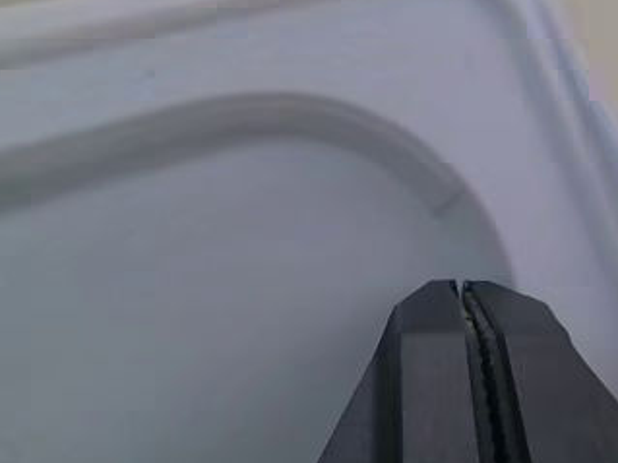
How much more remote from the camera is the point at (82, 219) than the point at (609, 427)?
0.031 m
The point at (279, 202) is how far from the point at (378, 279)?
0.017 m
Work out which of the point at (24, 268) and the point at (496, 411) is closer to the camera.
the point at (496, 411)
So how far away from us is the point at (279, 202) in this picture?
0.103 m
